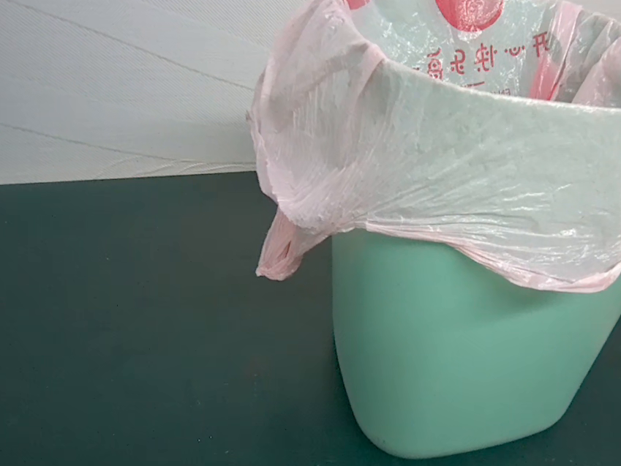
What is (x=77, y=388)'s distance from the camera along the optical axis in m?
0.403

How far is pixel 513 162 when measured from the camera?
0.620 feet

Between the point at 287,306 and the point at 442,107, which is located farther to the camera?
the point at 287,306

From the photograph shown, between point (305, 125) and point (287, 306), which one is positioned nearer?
point (305, 125)

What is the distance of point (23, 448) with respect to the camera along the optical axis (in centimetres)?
36.9

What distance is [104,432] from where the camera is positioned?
0.374m

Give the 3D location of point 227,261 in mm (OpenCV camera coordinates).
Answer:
(-71, 27, 515)

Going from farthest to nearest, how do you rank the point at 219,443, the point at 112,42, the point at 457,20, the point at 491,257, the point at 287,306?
the point at 112,42 > the point at 287,306 > the point at 219,443 > the point at 457,20 > the point at 491,257

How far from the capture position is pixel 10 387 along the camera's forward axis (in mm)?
408

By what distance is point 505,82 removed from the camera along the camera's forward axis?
0.331 metres

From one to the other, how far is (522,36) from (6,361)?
0.426 m

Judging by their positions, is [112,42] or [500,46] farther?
[112,42]

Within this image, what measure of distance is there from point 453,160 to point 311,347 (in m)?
0.266

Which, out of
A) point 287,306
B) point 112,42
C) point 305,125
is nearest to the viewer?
point 305,125

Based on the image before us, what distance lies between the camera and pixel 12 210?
1.874 feet

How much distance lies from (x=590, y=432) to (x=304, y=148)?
0.303 m

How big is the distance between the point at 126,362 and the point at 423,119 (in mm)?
318

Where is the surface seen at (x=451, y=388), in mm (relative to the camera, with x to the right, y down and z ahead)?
(84, 88, 281)

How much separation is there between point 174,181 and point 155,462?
1.093ft

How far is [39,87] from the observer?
56.9 cm

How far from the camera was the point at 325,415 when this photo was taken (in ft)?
1.224

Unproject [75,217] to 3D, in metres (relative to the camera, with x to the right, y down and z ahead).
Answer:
(-0.213, -0.011, 0.564)

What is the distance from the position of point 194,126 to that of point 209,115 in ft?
0.066
